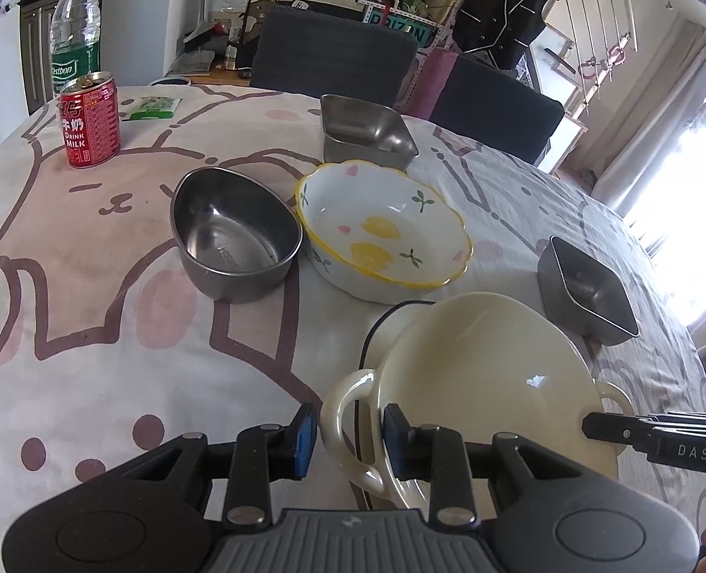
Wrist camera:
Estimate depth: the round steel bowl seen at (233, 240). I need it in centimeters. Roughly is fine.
27 centimeters
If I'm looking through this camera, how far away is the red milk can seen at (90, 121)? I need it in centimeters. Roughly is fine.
25 centimeters
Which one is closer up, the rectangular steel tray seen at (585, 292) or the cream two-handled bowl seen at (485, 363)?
the cream two-handled bowl
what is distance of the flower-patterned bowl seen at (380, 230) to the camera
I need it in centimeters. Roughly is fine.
32 centimeters
